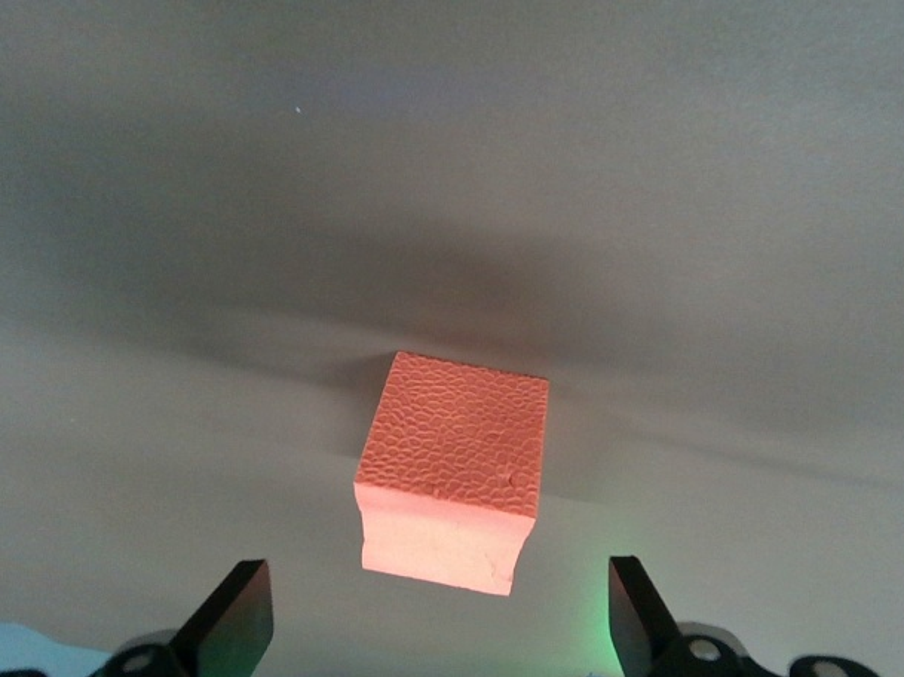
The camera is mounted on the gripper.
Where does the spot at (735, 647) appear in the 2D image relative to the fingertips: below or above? below
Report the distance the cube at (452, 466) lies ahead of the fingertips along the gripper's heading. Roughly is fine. around 3 centimetres
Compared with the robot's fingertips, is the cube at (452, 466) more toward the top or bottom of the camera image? top
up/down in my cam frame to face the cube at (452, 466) up
